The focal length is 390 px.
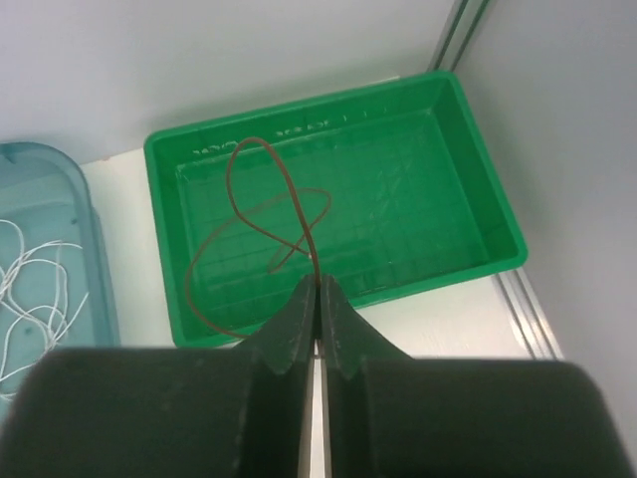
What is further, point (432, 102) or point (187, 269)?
point (432, 102)

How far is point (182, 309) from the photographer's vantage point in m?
0.40

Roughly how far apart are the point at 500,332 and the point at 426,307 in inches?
3.81

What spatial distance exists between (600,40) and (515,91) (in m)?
0.11

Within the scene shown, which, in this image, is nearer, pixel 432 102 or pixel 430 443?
pixel 430 443

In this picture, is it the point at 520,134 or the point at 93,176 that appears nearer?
the point at 520,134

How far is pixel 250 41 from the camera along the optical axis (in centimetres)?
40.8

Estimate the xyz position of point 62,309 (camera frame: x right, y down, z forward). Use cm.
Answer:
(-30.5, 8.0, 45.3)

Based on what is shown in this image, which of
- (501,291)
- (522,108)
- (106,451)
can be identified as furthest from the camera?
(501,291)

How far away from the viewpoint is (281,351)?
0.264 ft

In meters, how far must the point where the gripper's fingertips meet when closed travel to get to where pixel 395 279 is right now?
0.34

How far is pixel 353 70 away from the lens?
50.7 cm

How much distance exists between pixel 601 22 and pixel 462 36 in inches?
7.28

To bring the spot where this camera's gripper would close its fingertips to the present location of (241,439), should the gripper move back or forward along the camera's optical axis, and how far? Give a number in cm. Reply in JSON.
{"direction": "back", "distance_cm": 11.6}

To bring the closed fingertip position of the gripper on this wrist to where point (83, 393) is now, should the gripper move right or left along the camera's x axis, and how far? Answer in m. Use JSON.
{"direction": "left", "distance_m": 0.018}

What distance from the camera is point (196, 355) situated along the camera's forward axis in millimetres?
35

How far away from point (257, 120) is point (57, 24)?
0.716 ft

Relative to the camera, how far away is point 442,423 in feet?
0.10

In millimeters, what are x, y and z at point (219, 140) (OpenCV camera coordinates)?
(-128, -128, 492)

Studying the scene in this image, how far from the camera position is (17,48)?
33.2cm

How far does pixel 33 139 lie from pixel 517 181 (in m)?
0.56

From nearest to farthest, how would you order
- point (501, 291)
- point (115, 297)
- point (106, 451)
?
point (106, 451) < point (115, 297) < point (501, 291)

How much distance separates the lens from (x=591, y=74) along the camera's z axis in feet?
1.08

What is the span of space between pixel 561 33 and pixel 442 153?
0.21m

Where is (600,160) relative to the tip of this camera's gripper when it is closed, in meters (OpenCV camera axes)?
(0.254, -0.090, 0.197)

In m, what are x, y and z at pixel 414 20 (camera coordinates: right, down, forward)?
(0.112, -0.263, 0.459)

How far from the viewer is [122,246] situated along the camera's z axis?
0.48 m
